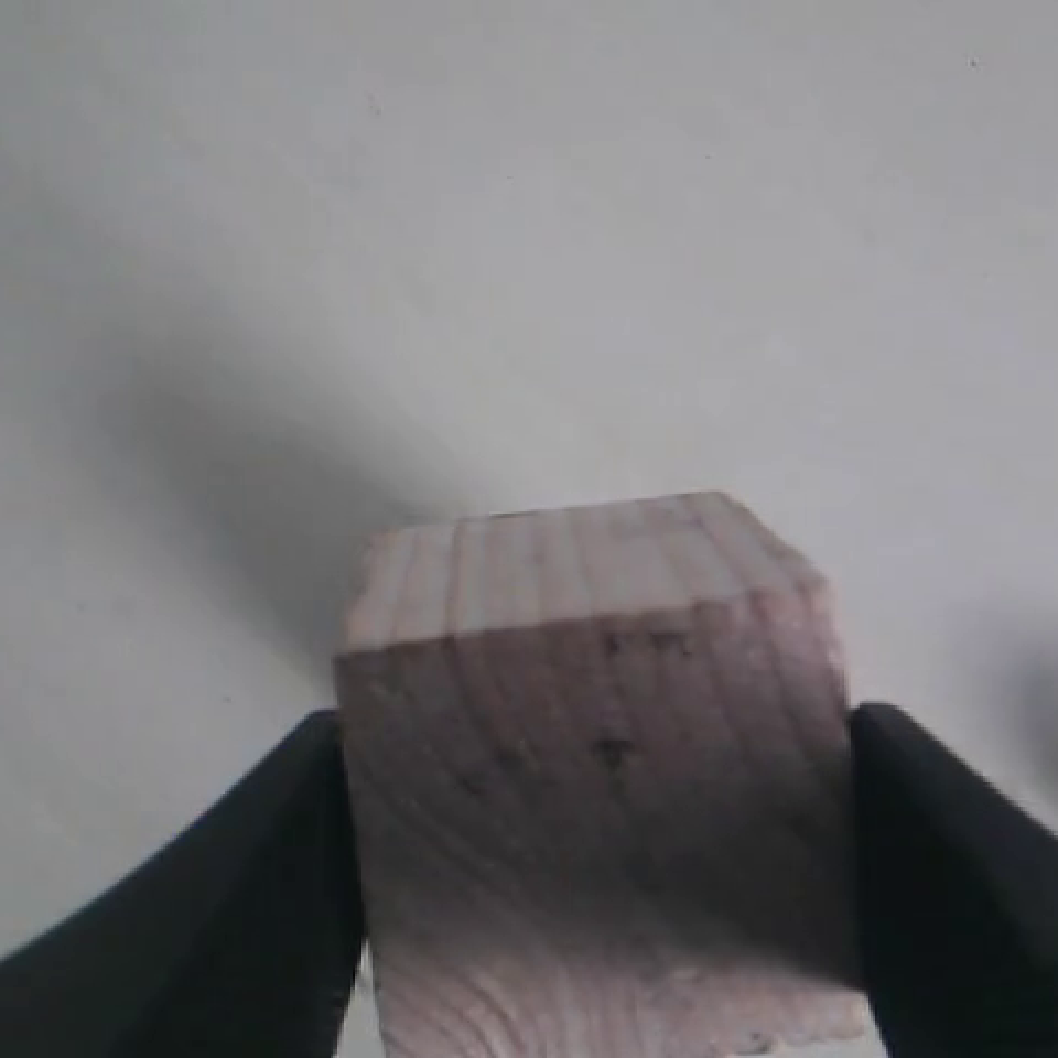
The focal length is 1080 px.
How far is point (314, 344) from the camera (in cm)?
42.1
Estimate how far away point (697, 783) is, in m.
0.10
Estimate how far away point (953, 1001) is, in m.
0.09
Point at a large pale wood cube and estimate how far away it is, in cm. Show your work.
Position in the image: (591, 695)
Opposite edges: (356, 815), (847, 760)
Size in the image = sqrt((847 - 356)^2 + (815 - 760)^2) = 494 px
True size: about 4.7 cm
Distance = focal length * true size / size in the image = 1080 * 4.7 / 494 = 10.3 cm
